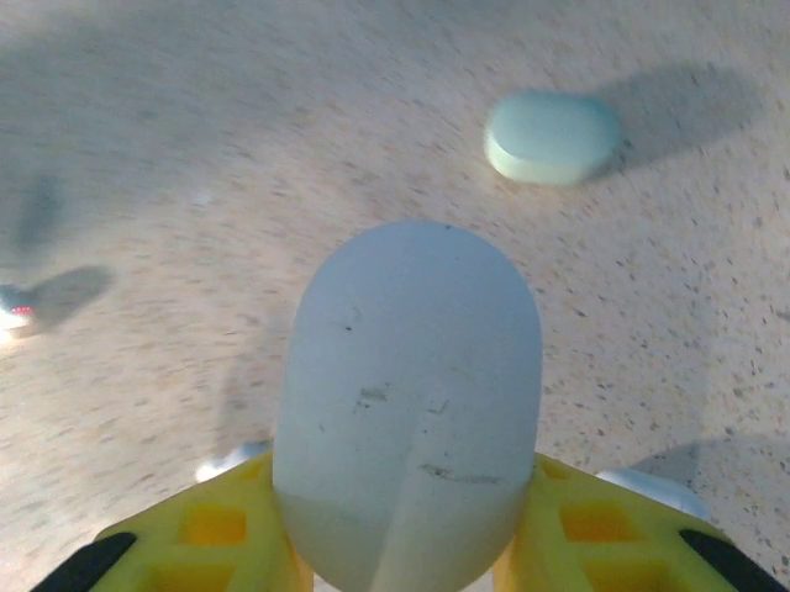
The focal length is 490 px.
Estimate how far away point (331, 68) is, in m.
0.267
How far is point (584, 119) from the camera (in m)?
0.222
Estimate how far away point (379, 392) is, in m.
0.071
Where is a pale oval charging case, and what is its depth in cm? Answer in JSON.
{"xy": [409, 407], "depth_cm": 7.1}
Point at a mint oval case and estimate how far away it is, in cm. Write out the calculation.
Position in the image: (552, 136)
Edges: (486, 131), (621, 146)
Size in pixels = √((621 - 486)² + (146 - 131)²) = 136 px
Physical size ≈ 6.2 cm
Distance from the camera = focal length × physical size / size in pixels = 490 × 6.2 / 136 = 22.3 cm
